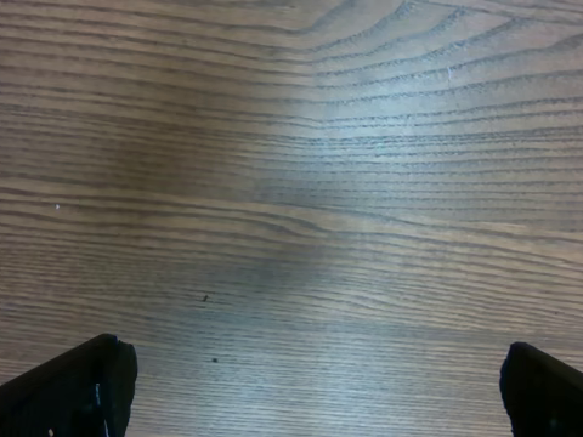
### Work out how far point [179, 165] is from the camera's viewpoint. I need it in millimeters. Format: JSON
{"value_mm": 231}

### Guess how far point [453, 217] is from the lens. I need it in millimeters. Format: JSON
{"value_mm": 239}

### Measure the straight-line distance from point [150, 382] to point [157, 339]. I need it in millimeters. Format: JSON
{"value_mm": 31}

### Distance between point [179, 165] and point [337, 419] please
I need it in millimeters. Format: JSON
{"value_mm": 196}

